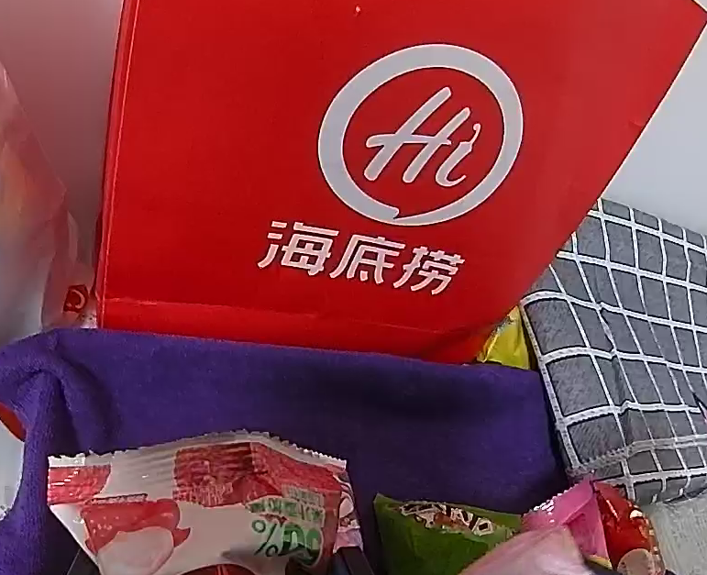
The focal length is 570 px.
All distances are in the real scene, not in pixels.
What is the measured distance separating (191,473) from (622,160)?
0.242 metres

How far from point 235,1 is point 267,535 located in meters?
0.147

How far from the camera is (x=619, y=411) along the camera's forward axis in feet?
1.049

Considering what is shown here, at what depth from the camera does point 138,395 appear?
0.775 feet

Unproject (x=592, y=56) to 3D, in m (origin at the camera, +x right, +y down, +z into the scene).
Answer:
(0.099, -0.096, 0.200)

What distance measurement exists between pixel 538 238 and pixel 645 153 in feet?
0.741

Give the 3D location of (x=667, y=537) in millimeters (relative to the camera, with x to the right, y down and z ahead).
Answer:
(248, 165, 349)

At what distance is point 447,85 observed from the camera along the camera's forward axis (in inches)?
7.72

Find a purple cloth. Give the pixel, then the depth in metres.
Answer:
[277, 403], 0.268 metres

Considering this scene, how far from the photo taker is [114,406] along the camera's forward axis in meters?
0.229

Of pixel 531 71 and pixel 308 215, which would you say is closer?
pixel 531 71

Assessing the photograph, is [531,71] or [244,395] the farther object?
[244,395]

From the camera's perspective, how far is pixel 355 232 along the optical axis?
23.9cm

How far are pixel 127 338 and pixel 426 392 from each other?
158mm

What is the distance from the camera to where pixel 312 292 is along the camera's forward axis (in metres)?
0.258

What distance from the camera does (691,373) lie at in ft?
1.409

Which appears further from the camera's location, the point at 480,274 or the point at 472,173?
the point at 480,274

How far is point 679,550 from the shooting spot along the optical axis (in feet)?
1.131

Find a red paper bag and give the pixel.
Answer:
(323, 55)

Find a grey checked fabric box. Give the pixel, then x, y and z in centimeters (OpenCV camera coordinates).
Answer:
[653,348], at (23.8, 3.3, 39.8)
